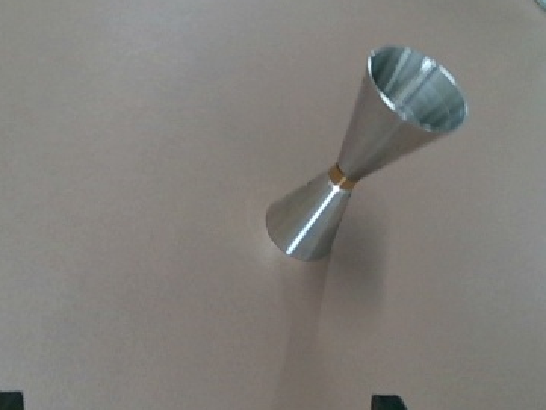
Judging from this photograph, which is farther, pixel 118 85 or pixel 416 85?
pixel 118 85

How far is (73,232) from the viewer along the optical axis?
271 millimetres

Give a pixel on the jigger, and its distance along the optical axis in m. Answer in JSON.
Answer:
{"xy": [360, 162], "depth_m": 0.275}

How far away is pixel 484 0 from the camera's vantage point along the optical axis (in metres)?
0.61

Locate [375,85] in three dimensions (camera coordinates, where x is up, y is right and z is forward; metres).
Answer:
(0.053, 0.045, 0.261)

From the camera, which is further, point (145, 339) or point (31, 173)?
point (31, 173)

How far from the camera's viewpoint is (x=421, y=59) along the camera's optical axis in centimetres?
25.9

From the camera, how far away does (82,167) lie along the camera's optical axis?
0.962ft

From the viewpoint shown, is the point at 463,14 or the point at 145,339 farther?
the point at 463,14

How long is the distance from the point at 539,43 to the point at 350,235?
0.39 metres

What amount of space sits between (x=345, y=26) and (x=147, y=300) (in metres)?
0.30

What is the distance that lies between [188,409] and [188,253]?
7.6 centimetres

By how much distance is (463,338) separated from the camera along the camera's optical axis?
0.34 metres

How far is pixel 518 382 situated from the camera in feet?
1.09

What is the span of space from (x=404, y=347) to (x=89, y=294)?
164 millimetres

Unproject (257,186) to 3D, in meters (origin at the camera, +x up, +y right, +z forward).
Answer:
(0.011, -0.009, 0.335)

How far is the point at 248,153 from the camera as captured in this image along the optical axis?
13.66 inches

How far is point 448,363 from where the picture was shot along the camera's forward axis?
320 millimetres
